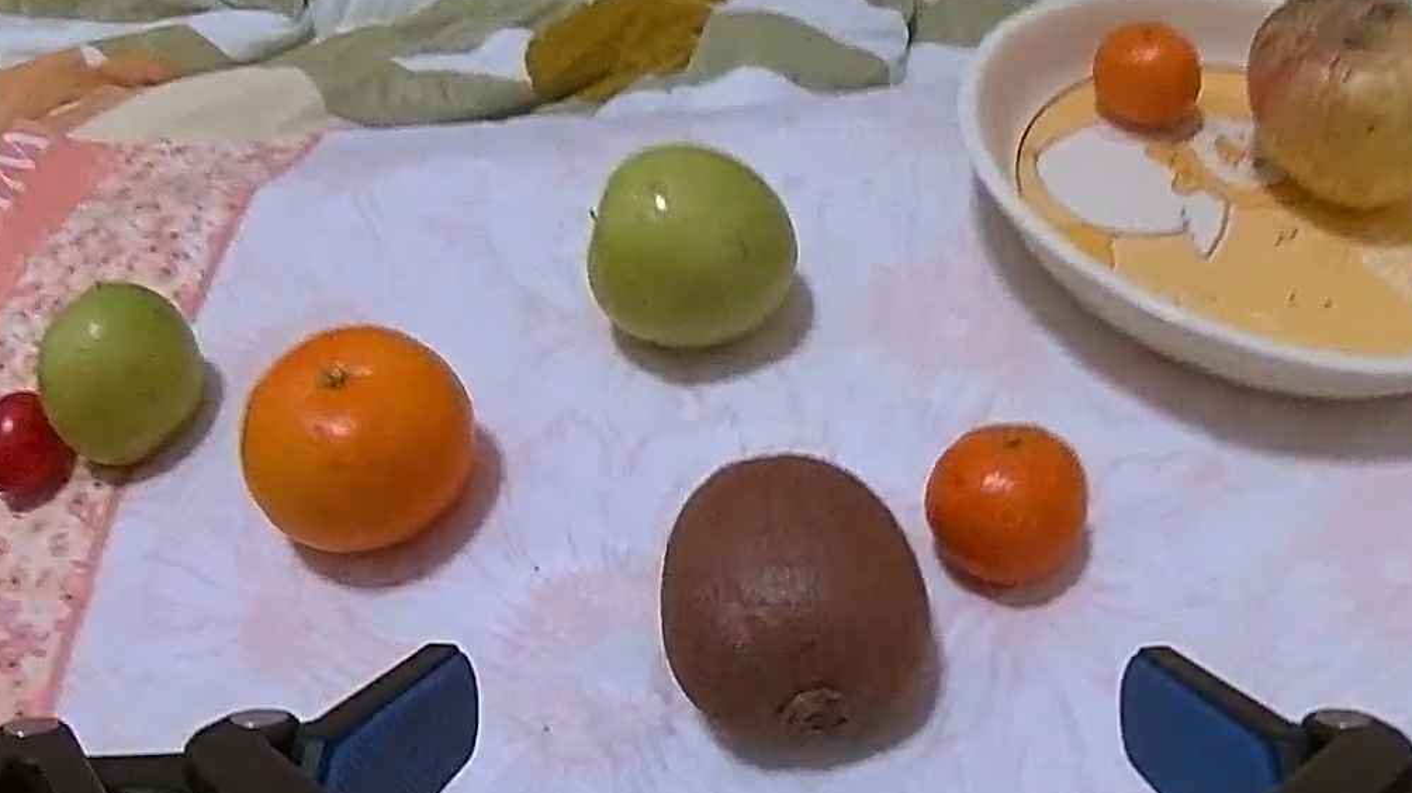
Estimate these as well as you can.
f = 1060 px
[request] If the picture were mirrored vertically, on which side of the brown kiwi would the small tangerine seen at <1148, 75> show up, left or right?
[reply] right
[request] Which way should the camera pan to push the yellowish apple out of the frame as quickly as possible: right or left?
[reply] left
[request] From the viewpoint of someone looking back toward the camera, is the yellowish apple left of the brown kiwi?
[reply] yes
[request] Applying a synthetic depth-of-field filter focused right near the lens, which would lose more detail, the small tangerine seen at <1148, 75> or the brown kiwi?
[reply] the small tangerine
[request] In a nearest-first ordering of the small tangerine seen at <1148, 75> and the brown kiwi by distance from the camera, would placing the brown kiwi first be correct or wrong?
[reply] correct
